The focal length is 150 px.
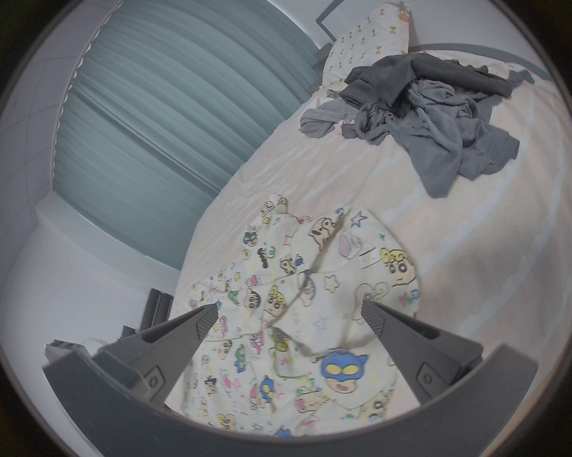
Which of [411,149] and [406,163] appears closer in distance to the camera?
[411,149]

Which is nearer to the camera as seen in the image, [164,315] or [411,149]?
[411,149]

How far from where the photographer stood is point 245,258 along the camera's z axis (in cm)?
36.2

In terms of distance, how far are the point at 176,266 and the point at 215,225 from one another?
206.4cm

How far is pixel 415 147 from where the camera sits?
0.507 ft

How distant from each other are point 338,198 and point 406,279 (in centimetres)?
17.3

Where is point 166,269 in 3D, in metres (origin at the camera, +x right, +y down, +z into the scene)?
(-1.897, 0.655, 2.044)

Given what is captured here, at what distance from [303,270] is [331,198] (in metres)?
0.139

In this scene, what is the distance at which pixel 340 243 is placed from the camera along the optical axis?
202 millimetres

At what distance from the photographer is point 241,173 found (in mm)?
1015

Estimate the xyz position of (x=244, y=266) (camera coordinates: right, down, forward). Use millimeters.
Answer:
(-98, 90, 358)

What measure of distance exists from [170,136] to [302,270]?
1.669 meters

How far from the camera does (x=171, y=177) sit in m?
1.323

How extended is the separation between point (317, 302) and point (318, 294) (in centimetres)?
1.0

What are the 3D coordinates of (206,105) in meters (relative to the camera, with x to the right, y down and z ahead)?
(-0.680, -1.061, 1.012)

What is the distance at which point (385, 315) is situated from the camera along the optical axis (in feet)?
0.209

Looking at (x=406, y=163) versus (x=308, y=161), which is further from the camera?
(x=308, y=161)

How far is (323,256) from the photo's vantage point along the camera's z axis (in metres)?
0.218

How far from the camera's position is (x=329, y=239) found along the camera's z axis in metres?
0.214

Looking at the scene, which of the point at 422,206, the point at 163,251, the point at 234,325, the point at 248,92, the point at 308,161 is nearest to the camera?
the point at 422,206

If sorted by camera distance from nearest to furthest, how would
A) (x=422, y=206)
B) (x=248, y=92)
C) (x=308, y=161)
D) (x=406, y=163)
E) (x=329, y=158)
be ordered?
(x=422, y=206) < (x=406, y=163) < (x=329, y=158) < (x=308, y=161) < (x=248, y=92)

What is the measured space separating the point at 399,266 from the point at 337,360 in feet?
0.341

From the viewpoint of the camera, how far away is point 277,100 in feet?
3.653
